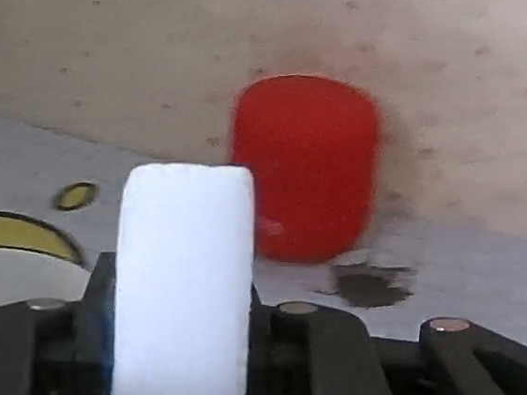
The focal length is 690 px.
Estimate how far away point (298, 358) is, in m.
0.10
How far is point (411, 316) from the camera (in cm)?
35.3
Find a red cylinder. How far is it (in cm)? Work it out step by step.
Position in the image: (303, 131)
Edge pixels: (296, 261), (310, 76)
Size in the image = √((310 − 296)² + (261 − 76)²) = 186 px
Actual size ≈ 10.9 cm
Distance from the camera = focal length × actual size ÷ size in the image = 690 × 10.9 ÷ 186 = 40.4 cm
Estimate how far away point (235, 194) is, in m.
0.10
